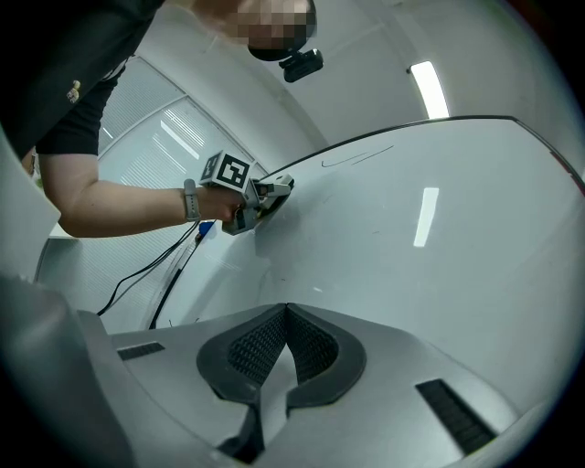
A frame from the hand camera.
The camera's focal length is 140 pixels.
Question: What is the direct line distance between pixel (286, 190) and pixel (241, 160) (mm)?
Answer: 128

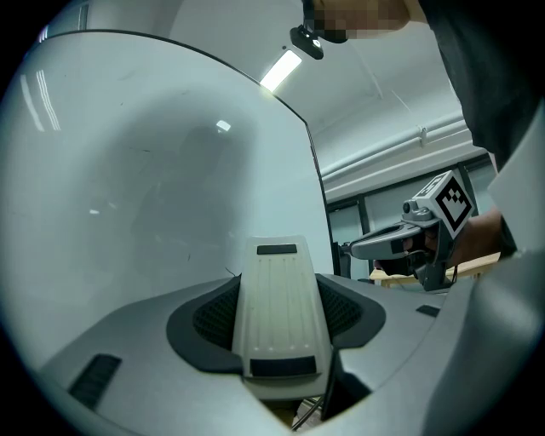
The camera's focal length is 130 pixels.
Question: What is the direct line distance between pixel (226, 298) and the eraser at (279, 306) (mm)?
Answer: 37

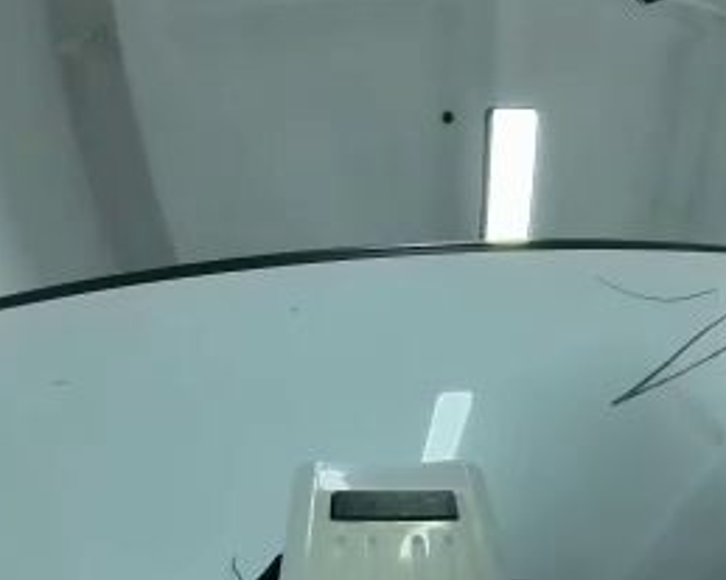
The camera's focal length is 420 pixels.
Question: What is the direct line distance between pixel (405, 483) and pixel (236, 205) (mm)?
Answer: 1850

